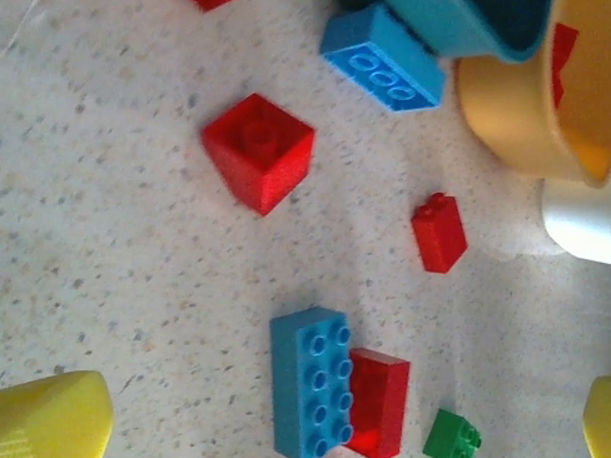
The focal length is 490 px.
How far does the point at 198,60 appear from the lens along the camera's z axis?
0.623ft

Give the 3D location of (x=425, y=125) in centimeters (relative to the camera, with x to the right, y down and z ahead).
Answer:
(7.4, -6.4, 29.6)

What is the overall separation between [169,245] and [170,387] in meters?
0.055

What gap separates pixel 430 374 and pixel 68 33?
275mm

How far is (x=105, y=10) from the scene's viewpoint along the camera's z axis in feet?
0.542

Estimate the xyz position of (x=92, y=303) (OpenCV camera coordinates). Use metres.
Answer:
(-0.072, 0.025, 0.170)

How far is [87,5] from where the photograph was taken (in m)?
0.161

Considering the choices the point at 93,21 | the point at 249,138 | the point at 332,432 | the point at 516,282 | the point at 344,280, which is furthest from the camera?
the point at 516,282

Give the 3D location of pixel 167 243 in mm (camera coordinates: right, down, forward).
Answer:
(-52, 5, 187)

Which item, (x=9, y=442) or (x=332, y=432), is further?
(x=332, y=432)

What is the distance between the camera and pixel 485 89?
0.961 feet

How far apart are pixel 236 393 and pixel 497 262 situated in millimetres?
248

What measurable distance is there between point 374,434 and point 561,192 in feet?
0.909

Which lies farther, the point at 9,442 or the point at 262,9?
the point at 262,9

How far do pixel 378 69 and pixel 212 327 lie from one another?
0.143 metres

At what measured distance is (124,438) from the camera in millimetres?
181

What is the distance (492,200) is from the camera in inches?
14.33

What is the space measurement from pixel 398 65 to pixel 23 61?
0.494ft

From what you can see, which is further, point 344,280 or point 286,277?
point 344,280

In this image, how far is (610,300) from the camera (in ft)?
2.003

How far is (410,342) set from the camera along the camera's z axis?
30.0 centimetres

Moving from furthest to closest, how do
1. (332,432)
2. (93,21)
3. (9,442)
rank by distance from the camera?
(332,432)
(93,21)
(9,442)

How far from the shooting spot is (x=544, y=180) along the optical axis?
1.368ft
